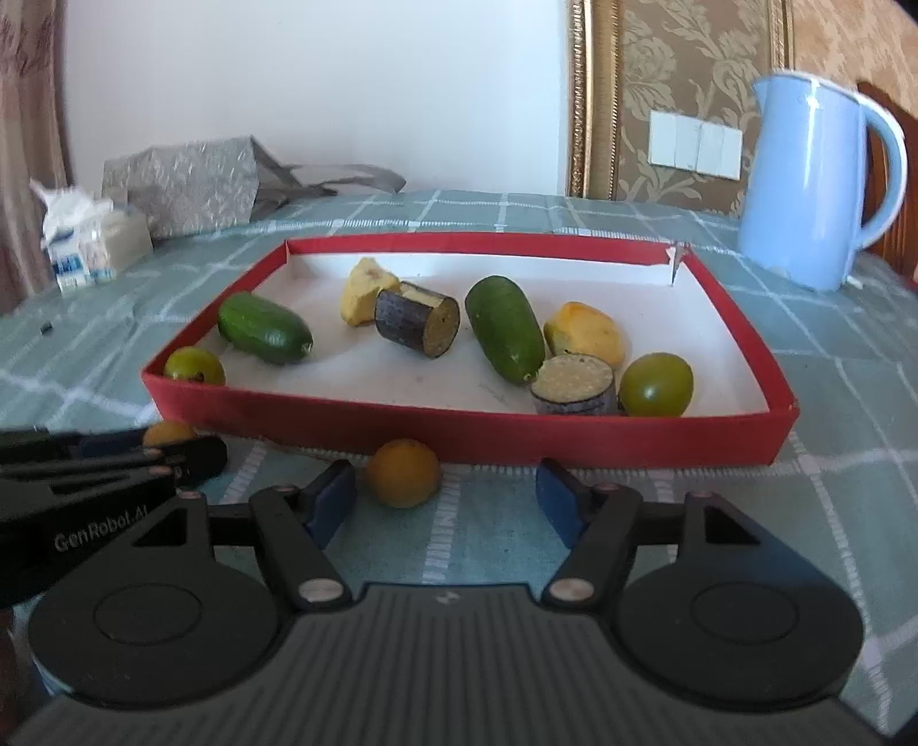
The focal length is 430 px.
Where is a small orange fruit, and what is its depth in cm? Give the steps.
Location: (403, 472)
Edge pixels: (374, 494), (434, 452)
Apparent size = sqrt((434 - 374)^2 + (494 - 452)^2) = 73 px
Real size ≈ 2.7 cm
Depth = focal length * real size / apparent size = 430 * 2.7 / 73 = 15.9 cm
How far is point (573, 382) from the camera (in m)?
0.16
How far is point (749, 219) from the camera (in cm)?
37.5
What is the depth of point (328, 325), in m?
0.27
